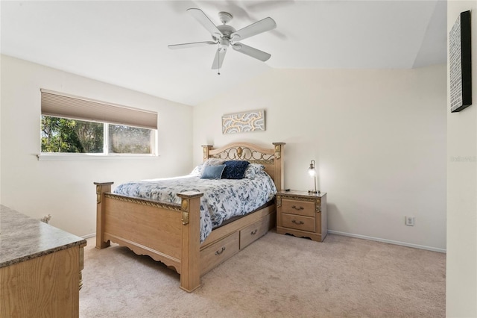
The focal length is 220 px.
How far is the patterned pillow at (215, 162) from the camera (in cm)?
397.7
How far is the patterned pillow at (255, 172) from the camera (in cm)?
377.7
